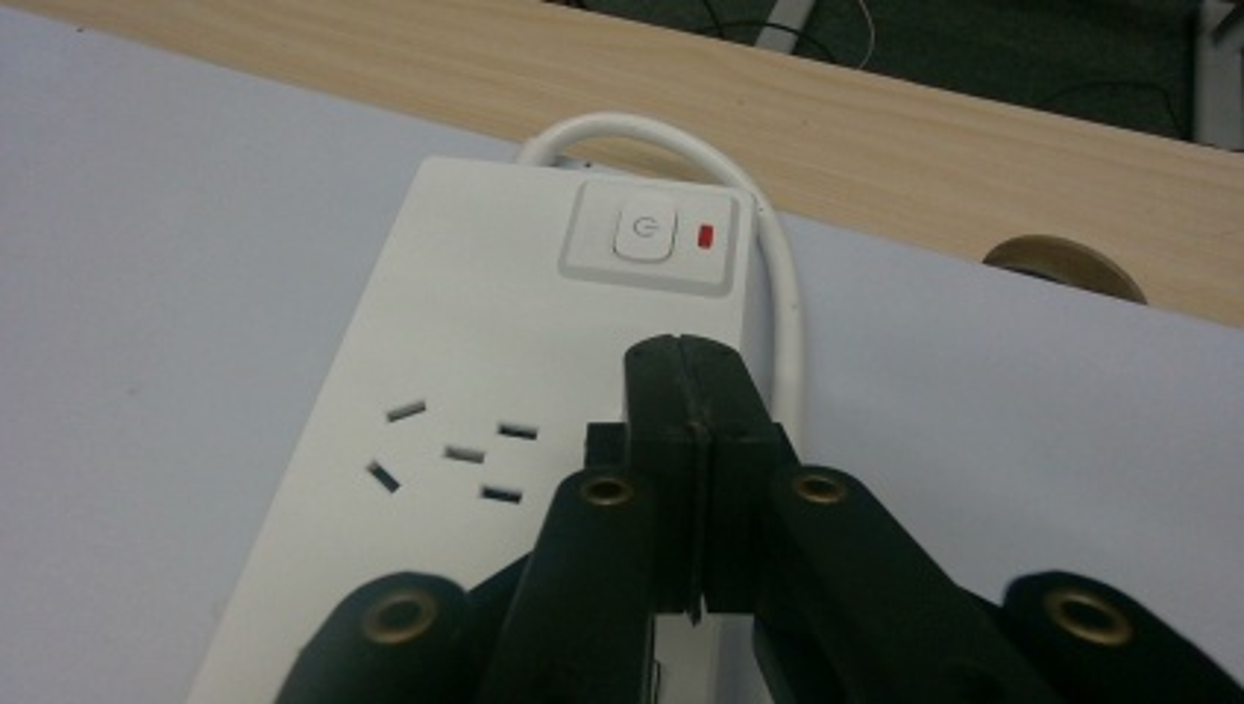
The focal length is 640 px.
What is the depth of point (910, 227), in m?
0.207
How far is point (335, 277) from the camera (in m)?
0.175
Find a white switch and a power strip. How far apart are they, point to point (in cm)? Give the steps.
White switch: at (649, 209), depth ≈ 14.8 cm
Power strip: at (547, 265), depth ≈ 14.4 cm
Offset in the image plane ≈ 2.7 cm
Depth offset = 14.8 − 14.4 = 0.4 cm
Distance = √(offset in the image plane² + depth offset²) = √(2.7² + 0.4²) = 2.7 cm
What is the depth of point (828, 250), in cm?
17.4
